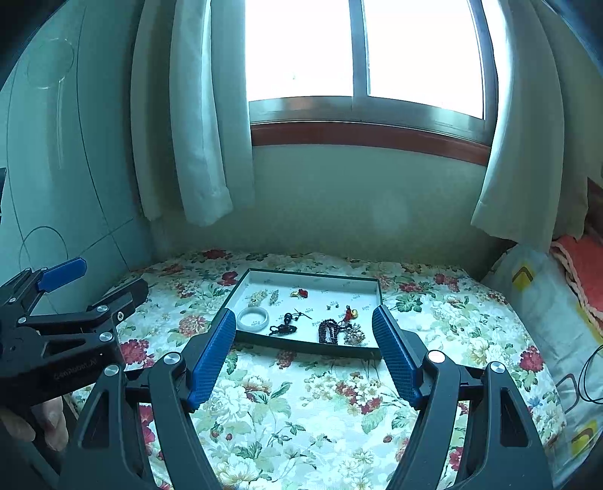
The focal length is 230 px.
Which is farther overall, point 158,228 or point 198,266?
point 158,228

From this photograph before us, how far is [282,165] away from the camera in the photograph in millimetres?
682

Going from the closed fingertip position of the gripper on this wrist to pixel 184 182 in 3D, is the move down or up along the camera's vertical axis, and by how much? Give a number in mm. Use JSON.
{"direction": "up", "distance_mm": 218}

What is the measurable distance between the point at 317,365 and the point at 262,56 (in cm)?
97.8

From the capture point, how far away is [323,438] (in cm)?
25.0

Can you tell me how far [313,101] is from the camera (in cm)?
69.3

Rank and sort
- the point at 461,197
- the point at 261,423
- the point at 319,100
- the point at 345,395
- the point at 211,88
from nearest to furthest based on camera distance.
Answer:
the point at 261,423 < the point at 345,395 < the point at 211,88 < the point at 461,197 < the point at 319,100

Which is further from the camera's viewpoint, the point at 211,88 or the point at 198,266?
the point at 198,266

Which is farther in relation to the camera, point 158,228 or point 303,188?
point 158,228

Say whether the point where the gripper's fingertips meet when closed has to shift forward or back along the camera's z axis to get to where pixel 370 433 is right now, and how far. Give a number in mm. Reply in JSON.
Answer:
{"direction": "forward", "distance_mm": 120}

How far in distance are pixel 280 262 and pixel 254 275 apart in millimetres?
128

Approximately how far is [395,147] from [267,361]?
65.2cm

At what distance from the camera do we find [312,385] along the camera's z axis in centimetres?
33.5

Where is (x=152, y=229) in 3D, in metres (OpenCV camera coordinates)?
(-0.649, -0.097, 0.828)

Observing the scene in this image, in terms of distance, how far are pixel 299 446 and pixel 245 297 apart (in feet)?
1.20

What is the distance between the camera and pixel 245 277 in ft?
1.86

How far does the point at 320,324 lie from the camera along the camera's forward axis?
0.45 metres

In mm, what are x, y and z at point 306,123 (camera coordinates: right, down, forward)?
(7, -380, 607)

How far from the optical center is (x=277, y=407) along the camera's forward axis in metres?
0.30

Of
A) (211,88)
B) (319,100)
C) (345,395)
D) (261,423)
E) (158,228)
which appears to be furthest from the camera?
(158,228)

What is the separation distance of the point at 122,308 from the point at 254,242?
0.71 metres

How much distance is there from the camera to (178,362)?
0.231ft

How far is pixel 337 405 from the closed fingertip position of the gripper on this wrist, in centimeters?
26.7

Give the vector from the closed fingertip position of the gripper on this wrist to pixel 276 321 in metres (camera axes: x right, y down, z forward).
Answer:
(-0.060, 0.108, 0.339)

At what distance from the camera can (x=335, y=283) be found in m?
0.56

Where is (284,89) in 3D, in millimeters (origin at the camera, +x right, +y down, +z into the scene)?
(-73, -589, 687)

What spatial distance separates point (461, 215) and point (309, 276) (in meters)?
0.57
